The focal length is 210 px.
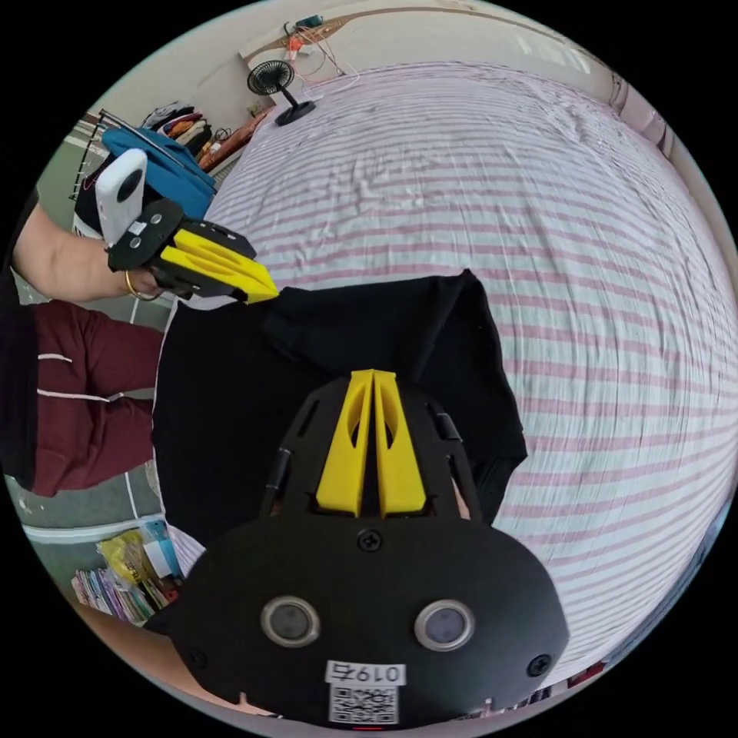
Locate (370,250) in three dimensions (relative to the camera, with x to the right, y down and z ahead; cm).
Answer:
(-0.2, -19.2, 30.1)

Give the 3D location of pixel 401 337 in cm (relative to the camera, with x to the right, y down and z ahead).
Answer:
(3.5, -4.3, 24.8)

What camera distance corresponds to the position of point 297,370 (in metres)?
0.29

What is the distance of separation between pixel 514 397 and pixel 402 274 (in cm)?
21.1

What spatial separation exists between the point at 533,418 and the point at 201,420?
55.9cm

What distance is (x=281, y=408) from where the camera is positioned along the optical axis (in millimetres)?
296

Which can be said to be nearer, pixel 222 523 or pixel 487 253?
pixel 487 253

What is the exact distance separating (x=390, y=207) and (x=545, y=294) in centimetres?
28.2

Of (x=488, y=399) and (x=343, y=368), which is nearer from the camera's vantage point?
(x=488, y=399)

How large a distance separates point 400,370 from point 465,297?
115mm

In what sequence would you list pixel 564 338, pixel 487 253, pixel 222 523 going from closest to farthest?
1. pixel 564 338
2. pixel 487 253
3. pixel 222 523

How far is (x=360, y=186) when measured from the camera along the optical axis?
327 millimetres

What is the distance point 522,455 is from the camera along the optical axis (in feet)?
0.60

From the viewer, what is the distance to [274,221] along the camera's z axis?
1.258 feet

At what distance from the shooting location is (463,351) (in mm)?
225

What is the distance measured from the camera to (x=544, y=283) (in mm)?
215

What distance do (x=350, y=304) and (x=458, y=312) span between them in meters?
0.13

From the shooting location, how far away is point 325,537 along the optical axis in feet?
0.15

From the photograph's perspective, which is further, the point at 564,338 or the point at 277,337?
the point at 277,337

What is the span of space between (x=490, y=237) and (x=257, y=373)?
412 mm

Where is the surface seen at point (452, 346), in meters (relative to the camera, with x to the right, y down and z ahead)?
(0.090, -0.032, 0.231)

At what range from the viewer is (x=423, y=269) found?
0.889 feet

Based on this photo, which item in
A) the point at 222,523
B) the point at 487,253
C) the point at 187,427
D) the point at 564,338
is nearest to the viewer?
the point at 564,338
